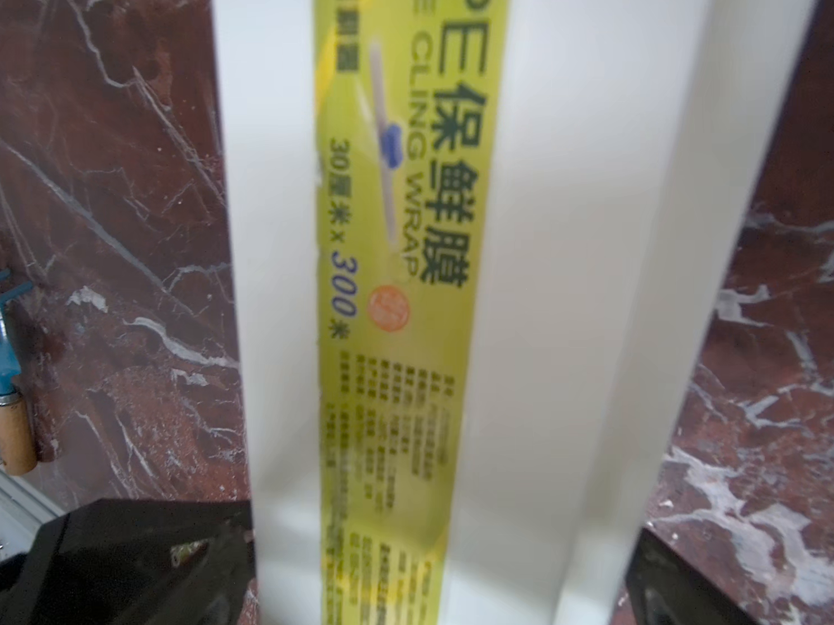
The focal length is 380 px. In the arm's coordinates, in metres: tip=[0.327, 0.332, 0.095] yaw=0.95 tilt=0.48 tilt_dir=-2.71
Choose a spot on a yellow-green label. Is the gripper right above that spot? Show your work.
Yellow-green label: pixel (408, 47)
Going straight down, the gripper lands at: (433, 540)
Error right in the picture ≈ 0.004 m
Error up in the picture ≈ 0.096 m
Picture right, in the arm's axes = (cos(yaw), sin(yaw)) = (cos(0.95), sin(0.95)) = (0.582, 0.813)
Picture up, in the arm's axes = (-sin(yaw), cos(yaw)) = (-0.813, 0.582)
Move = error right * picture right + error up * picture up = 0.004 * (0.582, 0.813) + 0.096 * (-0.813, 0.582) = (-0.076, 0.059) m
Goal = tip + move = (0.327, 0.332) + (-0.076, 0.059) = (0.251, 0.391) m
Distance to move = sqrt((-0.076)^2 + 0.059^2) = 0.096 m
Lined up (within 0.02 m)? 0.096 >= 0.02, so no
